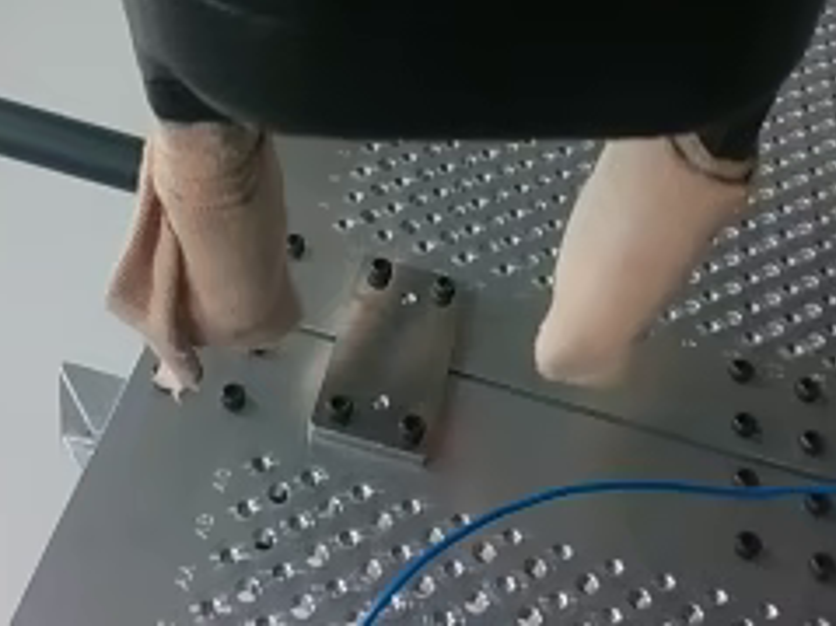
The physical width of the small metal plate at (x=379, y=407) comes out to 49 mm.
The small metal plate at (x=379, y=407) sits 436 mm from the camera.
